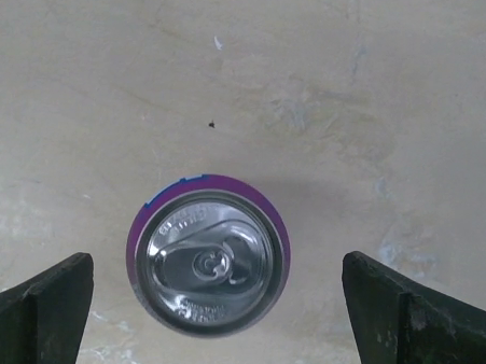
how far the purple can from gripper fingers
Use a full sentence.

Right now, the purple can is 0.004 m from the gripper tips.

